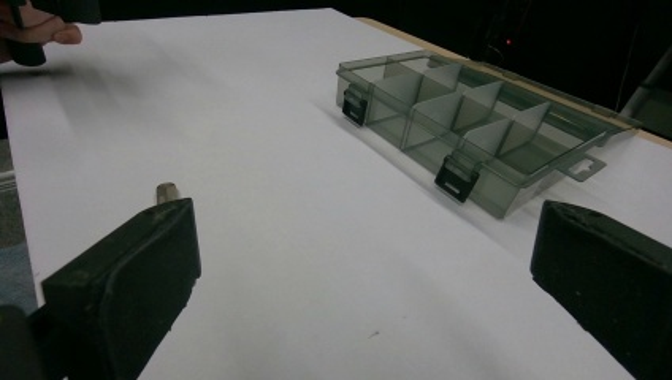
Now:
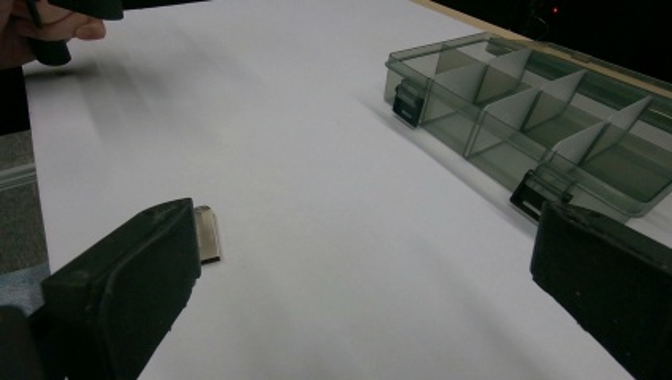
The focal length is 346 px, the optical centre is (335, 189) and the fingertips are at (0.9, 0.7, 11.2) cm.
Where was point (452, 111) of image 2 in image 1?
[394, 114]
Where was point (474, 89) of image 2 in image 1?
[413, 95]
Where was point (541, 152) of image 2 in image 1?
[456, 141]
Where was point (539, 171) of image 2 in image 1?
[455, 156]
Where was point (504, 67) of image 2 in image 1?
[438, 77]
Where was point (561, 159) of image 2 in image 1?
[473, 146]
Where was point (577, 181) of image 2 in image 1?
[482, 162]
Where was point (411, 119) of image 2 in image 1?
[357, 119]
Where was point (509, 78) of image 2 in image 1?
[443, 87]
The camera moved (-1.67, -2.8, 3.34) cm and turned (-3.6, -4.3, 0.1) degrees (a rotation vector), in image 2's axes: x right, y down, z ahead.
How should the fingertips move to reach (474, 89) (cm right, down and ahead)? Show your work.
In image 1: (413, 95)
Lens distortion: small
Corrected for the turn = (413, 95) rotated by (3.6, 4.3, -0.1) degrees = (442, 69)
Disparity in x = 442 - 474 = -32 px
Pixels from centre = 442 - 335 = 107 px
Depth = (focal length * move right - pixels from centre * move ahead) / disparity = (346 * (-1.67) - 107 * 3.34) / (-32) = (-577.82 - 357.38) / (-32) = -935.2 / (-32) = 29.2 cm
Right of the camera = (x - centre x) * depth / focal length = (474 - 335) * 29.2 / 346 = 11.7 cm
Down from the camera = (y - centre y) * depth / focal length = (89 - 189) * 29.2 / 346 = -8.4 cm
From the fingertips = (right, down, depth) - fingertips = (11.7, -8.4, 29.2) - (0.9, 0.7, 11.2) = (10.8, -9.1, 18.0) cm
Between the fingers? no
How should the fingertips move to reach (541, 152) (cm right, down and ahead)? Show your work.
In image 1: (456, 141)
Lens distortion: small
Corrected for the turn = (456, 141) rotated by (3.6, 4.3, -0.1) degrees = (487, 117)
Disparity in x = 487 - 541 = -54 px
Pixels from centre = 487 - 335 = 152 px
Depth = (focal length * move right - pixels from centre * move ahead) / disparity = (346 * (-1.67) - 152 * 3.34) / (-54) = (-577.82 - 507.68) / (-54) = -1085.5 / (-54) = 20.1 cm
Right of the camera = (x - centre x) * depth / focal length = (541 - 335) * 20.1 / 346 = 12.0 cm
Down from the camera = (y - centre y) * depth / focal length = (152 - 189) * 20.1 / 346 = -2.1 cm
From the fingertips = (right, down, depth) - fingertips = (12.0, -2.1, 20.1) - (0.9, 0.7, 11.2) = (11.1, -2.8, 8.9) cm
Between the fingers? no
